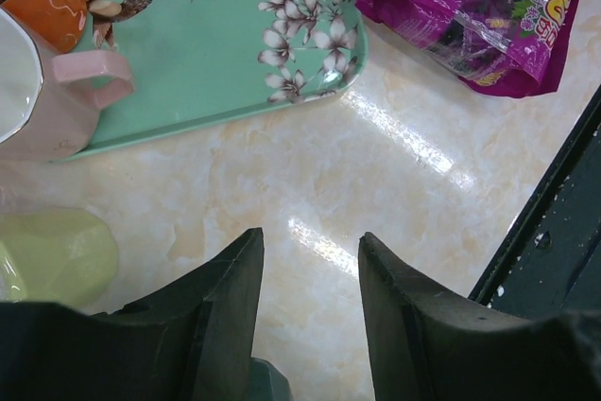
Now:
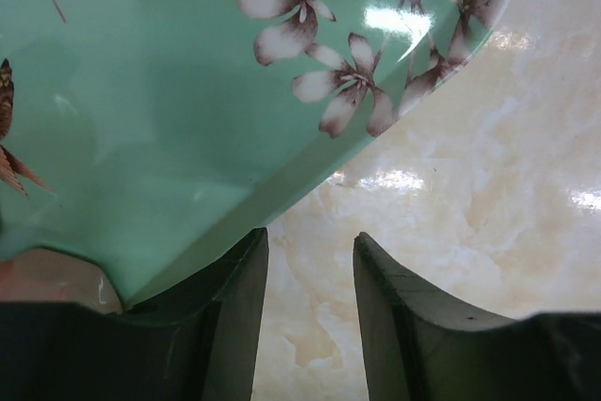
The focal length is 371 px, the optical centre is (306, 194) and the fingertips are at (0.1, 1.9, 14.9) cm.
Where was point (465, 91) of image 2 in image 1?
[332, 117]
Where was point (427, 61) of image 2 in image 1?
[322, 90]
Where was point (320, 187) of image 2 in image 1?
[252, 131]
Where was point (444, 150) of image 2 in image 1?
[316, 141]
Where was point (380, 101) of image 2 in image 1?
[298, 97]
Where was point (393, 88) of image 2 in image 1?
[305, 94]
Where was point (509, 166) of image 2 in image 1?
[341, 164]
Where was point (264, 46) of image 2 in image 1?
[263, 55]
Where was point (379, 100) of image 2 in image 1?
[298, 97]
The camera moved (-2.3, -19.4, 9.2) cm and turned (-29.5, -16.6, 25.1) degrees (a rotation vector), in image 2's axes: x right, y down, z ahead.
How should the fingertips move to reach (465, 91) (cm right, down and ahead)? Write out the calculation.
Same point in image 1: (332, 117)
Lens distortion: small
Corrected for the turn = (332, 117) rotated by (29.5, 16.6, -25.1) degrees = (367, -174)
Shift in y = -174 − 91 = -265 px
Pixels from centre = -174 − 194 = -368 px
Depth = (focal length × move down − pixels from centre × move ahead) / shift = (371 × (-19.4) − (-368) × 9.2) / (-265) = (-7197.4 − (-3385.6)) / (-265) = -3811.8 / (-265) = 14.4 cm
Right of the camera = (x − centre x) × depth / focal length = (465 − 306) × 14.4 / 371 = 6.2 cm
Down from the camera = (y − centre y) × depth / focal length = (91 − 194) × 14.4 / 371 = -4.0 cm
Offset = (right, down, depth) − fingertips = (6.2, -4.0, 14.4) − (0.1, 1.9, 14.9) = (6.1, -5.9, -0.5) cm
Between the fingers? no
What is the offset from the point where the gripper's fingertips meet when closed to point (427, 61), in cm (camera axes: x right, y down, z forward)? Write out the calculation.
Same point in image 1: (322, 90)
Lens distortion: small
Corrected for the turn = (322, 90) rotated by (29.5, 16.6, -25.1) degrees = (339, -209)
Shift in y = -209 − 61 = -270 px
Pixels from centre = -209 − 194 = -403 px
Depth = (focal length × move down − pixels from centre × move ahead) / shift = (371 × (-19.4) − (-403) × 9.2) / (-270) = (-7197.4 − (-3707.6)) / (-270) = -3489.8 / (-270) = 12.9 cm
Right of the camera = (x − centre x) × depth / focal length = (427 − 306) × 12.9 / 371 = 4.2 cm
Down from the camera = (y − centre y) × depth / focal length = (61 − 194) × 12.9 / 371 = -4.6 cm
Offset = (right, down, depth) − fingertips = (4.2, -4.6, 12.9) − (0.1, 1.9, 14.9) = (4.1, -6.5, -2.0) cm
Between the fingers? no
